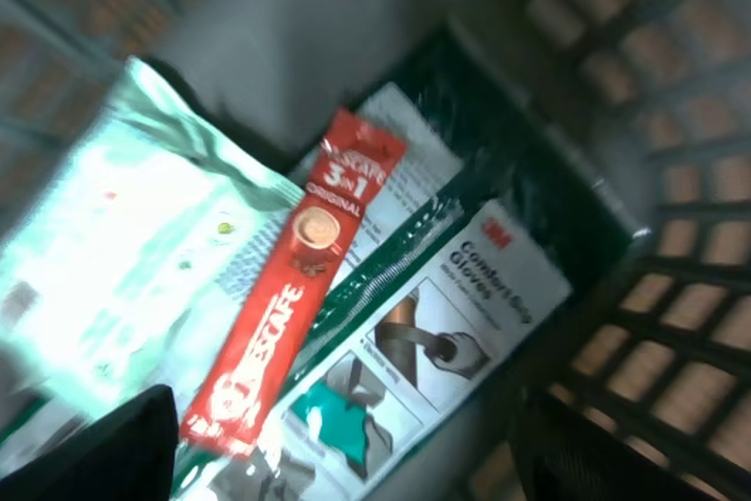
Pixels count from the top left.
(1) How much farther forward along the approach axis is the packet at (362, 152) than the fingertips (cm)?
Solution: 12.6 cm
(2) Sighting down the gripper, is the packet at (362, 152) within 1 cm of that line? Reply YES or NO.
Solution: NO
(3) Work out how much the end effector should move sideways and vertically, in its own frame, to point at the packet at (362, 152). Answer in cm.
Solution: 0.9 cm to the right, then 2.1 cm up
